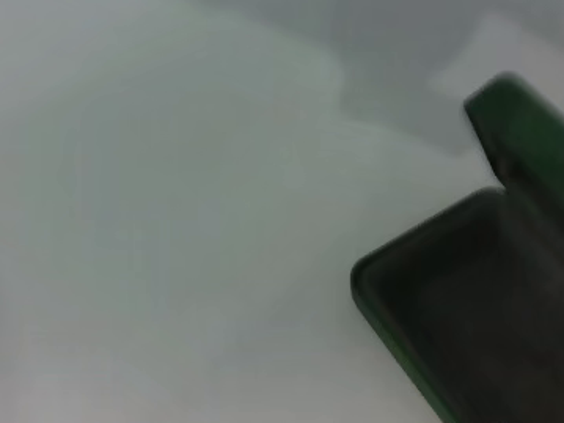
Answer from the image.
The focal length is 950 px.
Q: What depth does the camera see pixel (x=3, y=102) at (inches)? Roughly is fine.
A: Roughly 16 in.
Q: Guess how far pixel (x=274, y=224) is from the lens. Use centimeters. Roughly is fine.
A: Roughly 36 cm.
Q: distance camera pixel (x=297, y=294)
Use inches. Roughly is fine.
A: Roughly 13 in.
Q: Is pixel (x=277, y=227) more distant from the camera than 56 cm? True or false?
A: False.
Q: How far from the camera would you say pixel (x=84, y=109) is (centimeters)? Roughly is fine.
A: Roughly 40 cm.
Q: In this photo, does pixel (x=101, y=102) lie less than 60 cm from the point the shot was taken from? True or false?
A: True.
